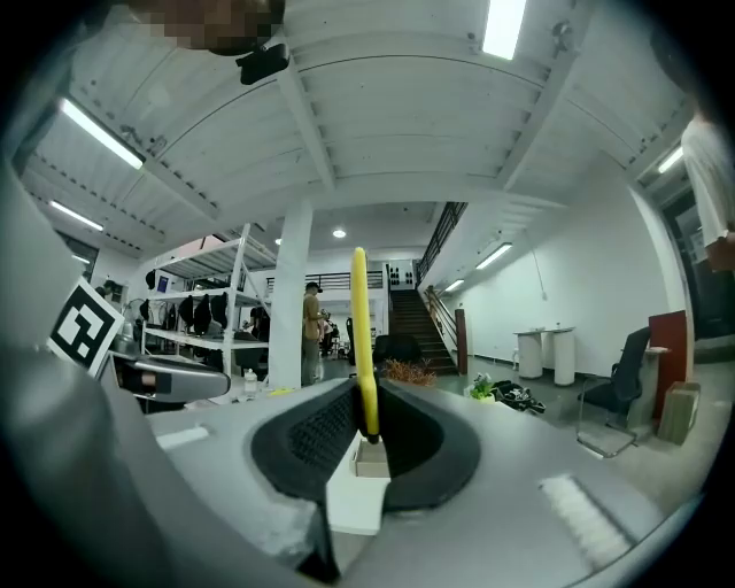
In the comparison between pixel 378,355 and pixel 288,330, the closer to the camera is pixel 378,355.
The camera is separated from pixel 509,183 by 1.42 m.
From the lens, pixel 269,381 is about 1.37 m away.
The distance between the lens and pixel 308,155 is 1.45 m.
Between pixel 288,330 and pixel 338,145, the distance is 1.83 m.
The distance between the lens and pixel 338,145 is 1.37 m.
